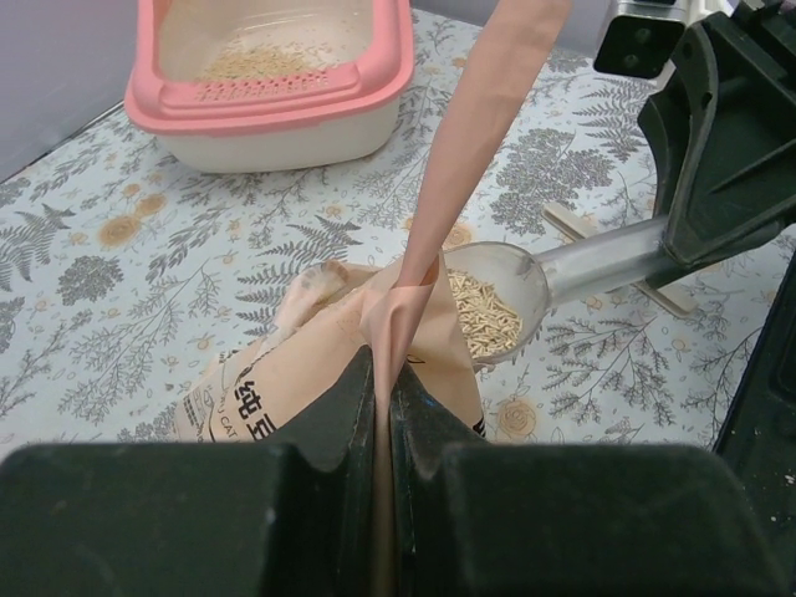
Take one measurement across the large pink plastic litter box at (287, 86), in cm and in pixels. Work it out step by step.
Physical size ≈ 25.5 cm
Opposite edges: (128, 86), (406, 86)
Size in the image = 406 - 128 = 278 px
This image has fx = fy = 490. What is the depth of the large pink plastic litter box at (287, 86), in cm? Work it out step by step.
Depth = focal length * physical size / size in the image = 490 * 25.5 / 278 = 44.9 cm
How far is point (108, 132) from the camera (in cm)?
57.3
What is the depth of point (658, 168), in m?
0.265
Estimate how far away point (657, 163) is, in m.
0.268
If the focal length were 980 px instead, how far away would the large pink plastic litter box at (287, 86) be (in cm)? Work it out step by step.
Depth = focal length * physical size / size in the image = 980 * 25.5 / 278 = 89.9 cm
